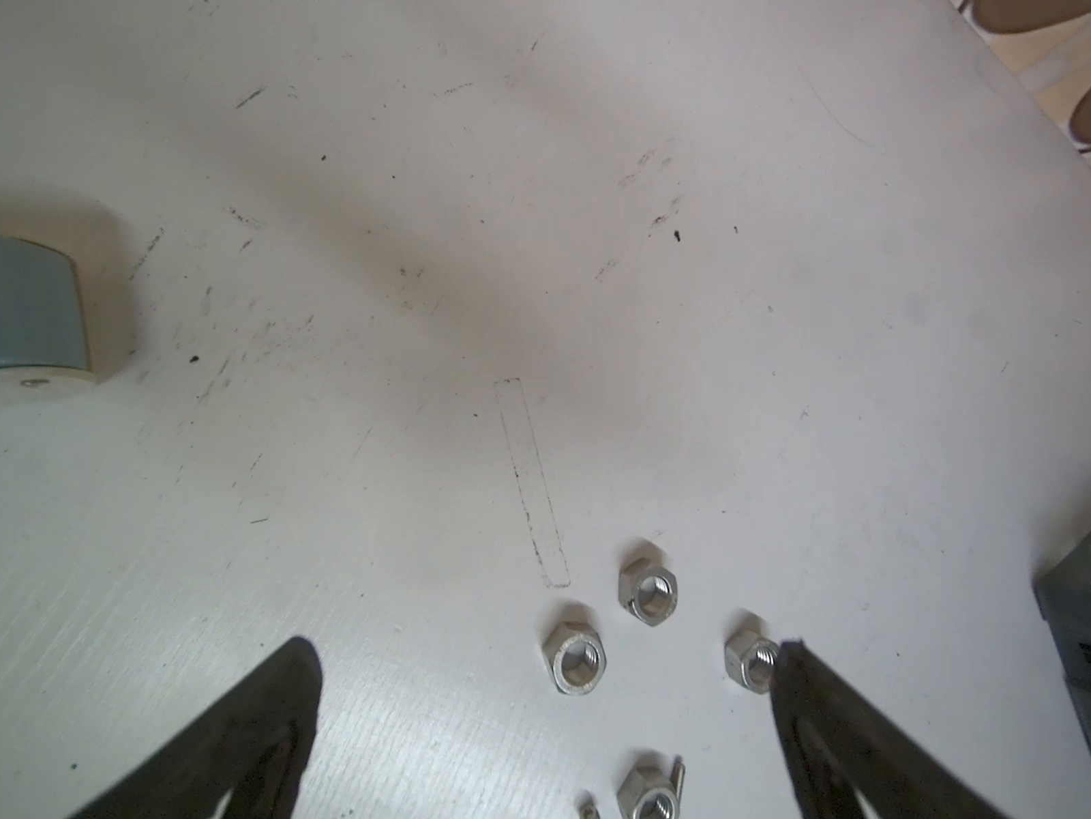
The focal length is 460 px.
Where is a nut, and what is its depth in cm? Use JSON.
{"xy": [646, 590], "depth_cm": 21.3}
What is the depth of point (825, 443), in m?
0.260
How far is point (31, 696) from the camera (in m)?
0.147
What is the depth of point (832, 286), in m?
0.271
